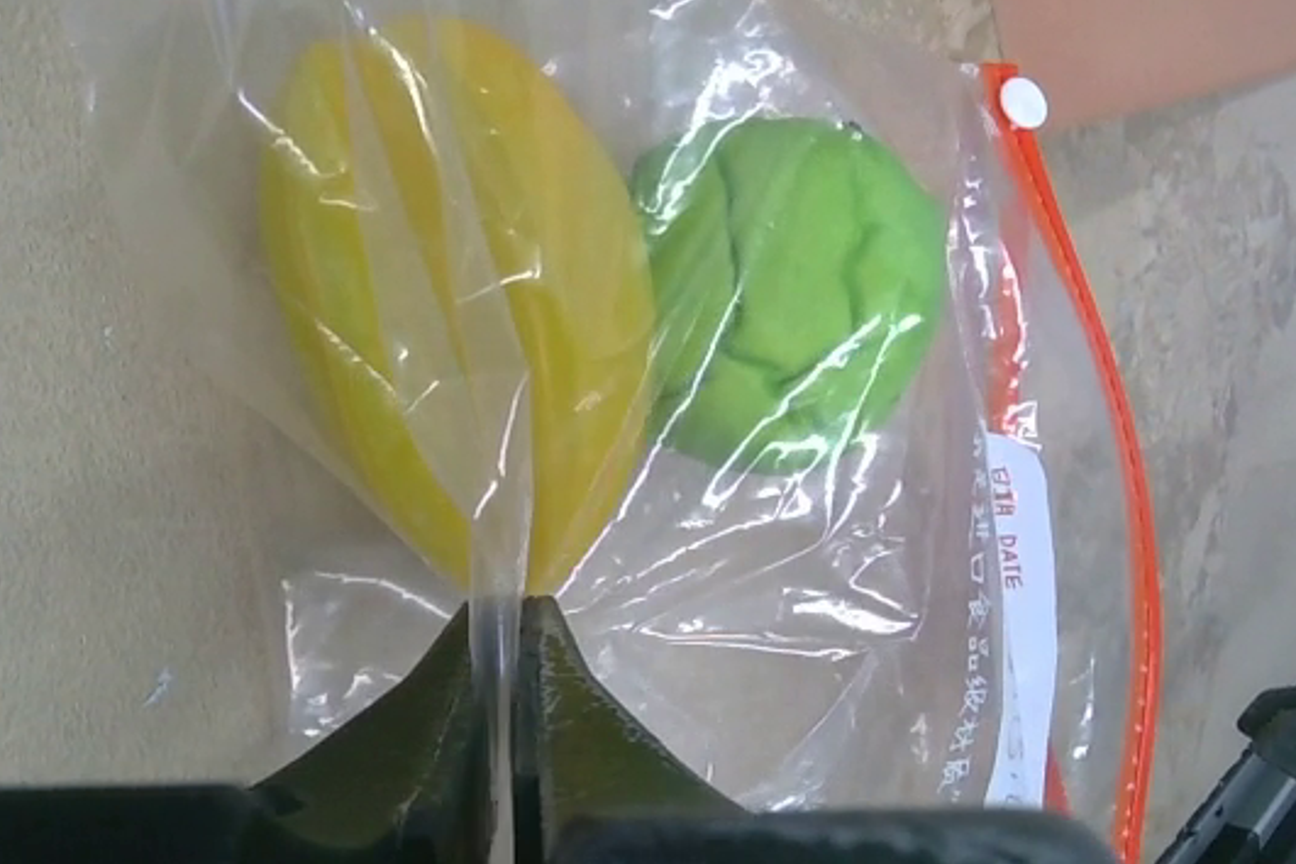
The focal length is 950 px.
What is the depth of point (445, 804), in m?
0.075
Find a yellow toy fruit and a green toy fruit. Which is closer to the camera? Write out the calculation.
Yellow toy fruit: pixel (440, 328), depth ≈ 13.9 cm
Green toy fruit: pixel (794, 279), depth ≈ 16.4 cm
Compare the depths: 13.9 < 16.4
Answer: yellow toy fruit
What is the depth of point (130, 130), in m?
0.156
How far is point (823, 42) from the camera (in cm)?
24.8
